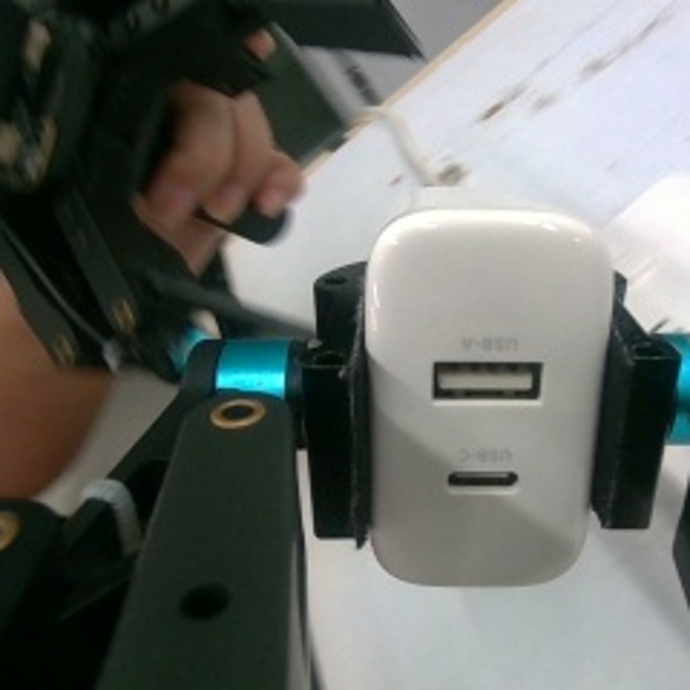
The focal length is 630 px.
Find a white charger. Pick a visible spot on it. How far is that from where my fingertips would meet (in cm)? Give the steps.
Where the fingertips would meet: at (462, 380), depth ≈ 11.2 cm
White charger: at (487, 297), depth ≈ 8.8 cm
Ahead = object depth - fingertip depth = 8.8 - 11.2 = -2.4 cm
Right of the fingertips ≈ 0.2 cm
Down from the fingertips ≈ -1.3 cm
Straight-line distance = √(ahead² + right² + down²) = √((-2.4)² + 0.2² + (-1.3)²) = 2.7 cm
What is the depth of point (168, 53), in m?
0.17
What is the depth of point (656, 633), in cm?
16.7
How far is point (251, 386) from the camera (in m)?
0.09
